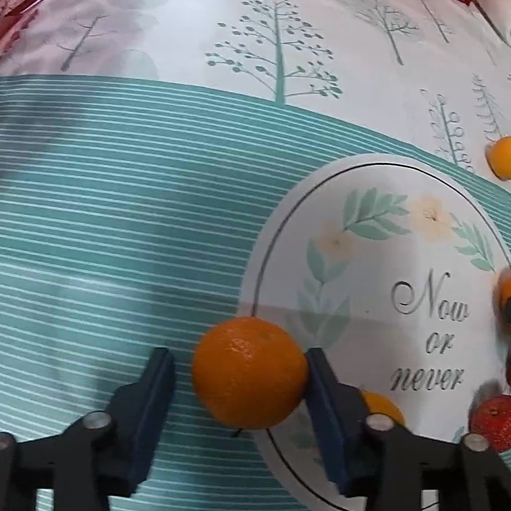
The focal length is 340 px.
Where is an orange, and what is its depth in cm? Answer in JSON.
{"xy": [248, 366], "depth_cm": 9.9}
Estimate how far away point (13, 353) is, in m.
0.12
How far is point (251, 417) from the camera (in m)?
0.10
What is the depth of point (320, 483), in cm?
12.4
